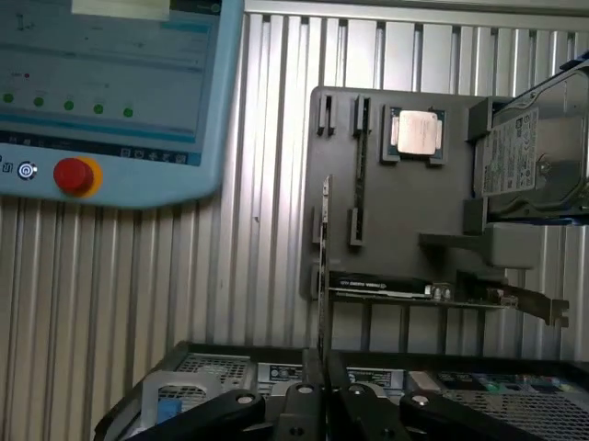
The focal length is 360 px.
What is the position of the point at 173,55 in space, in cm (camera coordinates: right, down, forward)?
(-11.4, -16.1, 34.2)

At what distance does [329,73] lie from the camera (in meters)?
0.38

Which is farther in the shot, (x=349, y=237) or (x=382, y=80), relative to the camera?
(x=382, y=80)

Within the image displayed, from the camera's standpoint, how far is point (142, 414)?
0.737 feet

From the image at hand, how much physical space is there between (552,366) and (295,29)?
1.408ft

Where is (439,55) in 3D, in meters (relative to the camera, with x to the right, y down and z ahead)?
(0.153, -0.178, 0.376)

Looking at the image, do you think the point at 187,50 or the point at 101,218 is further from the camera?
the point at 101,218

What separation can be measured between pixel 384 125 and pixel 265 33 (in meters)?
0.16

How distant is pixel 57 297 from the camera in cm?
36.9

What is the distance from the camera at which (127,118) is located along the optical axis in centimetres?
33.9

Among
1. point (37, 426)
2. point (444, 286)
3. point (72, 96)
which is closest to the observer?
point (444, 286)

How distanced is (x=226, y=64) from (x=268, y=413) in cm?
31.8

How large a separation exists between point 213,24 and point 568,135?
12.21 inches

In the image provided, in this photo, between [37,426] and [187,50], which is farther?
[37,426]

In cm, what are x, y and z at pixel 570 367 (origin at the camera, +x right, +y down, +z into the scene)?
(27.1, 14.0, 35.2)

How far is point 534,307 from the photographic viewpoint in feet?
0.87

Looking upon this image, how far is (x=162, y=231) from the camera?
1.217 feet

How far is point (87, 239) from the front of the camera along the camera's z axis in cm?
37.0

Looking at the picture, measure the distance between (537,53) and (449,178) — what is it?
0.17 m

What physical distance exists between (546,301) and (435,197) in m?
0.14

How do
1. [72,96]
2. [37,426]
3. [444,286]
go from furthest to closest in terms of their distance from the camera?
1. [37,426]
2. [72,96]
3. [444,286]

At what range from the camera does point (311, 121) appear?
1.204ft

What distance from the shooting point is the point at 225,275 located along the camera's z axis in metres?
0.37
